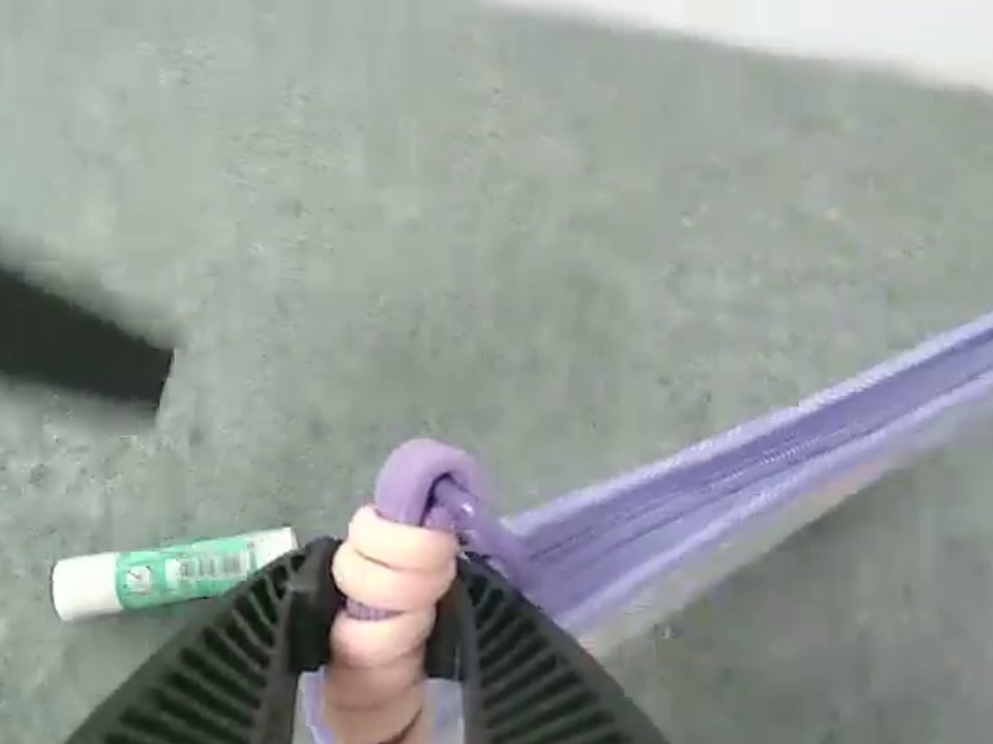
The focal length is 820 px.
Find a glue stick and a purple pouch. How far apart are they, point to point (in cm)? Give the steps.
Glue stick: pixel (173, 572), depth ≈ 27.8 cm
Purple pouch: pixel (710, 490), depth ≈ 16.0 cm
Difference in the image plane ≈ 14.7 cm
Depth difference = 27.8 − 16.0 = 11.8 cm
Distance = √(difference in the image plane² + depth difference²) = √(14.7² + 11.8²) = 18.9 cm
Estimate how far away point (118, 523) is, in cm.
29.9
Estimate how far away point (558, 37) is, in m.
0.432
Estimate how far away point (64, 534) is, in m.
0.297
